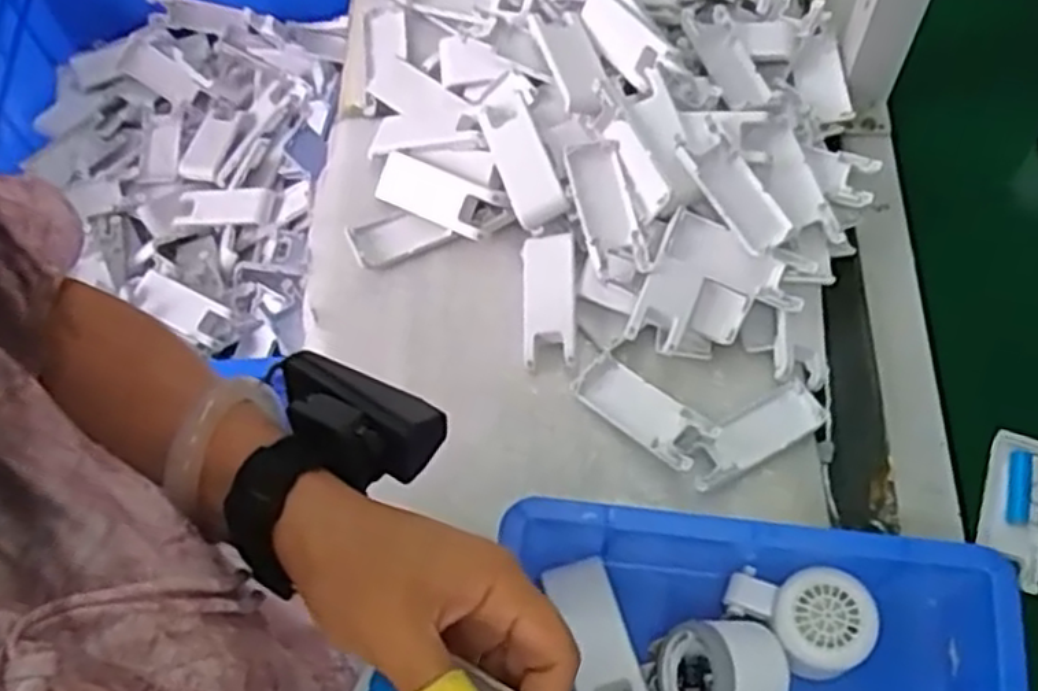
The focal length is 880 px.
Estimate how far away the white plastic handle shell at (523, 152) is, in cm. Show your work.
Edges: (497, 85), (545, 225)
Physical span ~ 10.9 cm
Apparent span = sqrt((545 - 497)**2 + (225 - 85)**2) = 148 px
Depth = focal length * physical span / apparent span = 880 * 10.9 / 148 = 64.8 cm
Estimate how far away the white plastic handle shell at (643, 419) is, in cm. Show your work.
Edges: (578, 377), (695, 457)
Physical span ~ 9.7 cm
Apparent span = sqrt((695 - 578)**2 + (457 - 377)**2) = 142 px
Depth = focal length * physical span / apparent span = 880 * 9.7 / 142 = 60.1 cm
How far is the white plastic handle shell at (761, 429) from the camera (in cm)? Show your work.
Edges: (694, 484), (822, 406)
Physical span ~ 10.2 cm
Apparent span = sqrt((822 - 694)**2 + (484 - 406)**2) = 150 px
Depth = focal length * physical span / apparent span = 880 * 10.2 / 150 = 59.8 cm
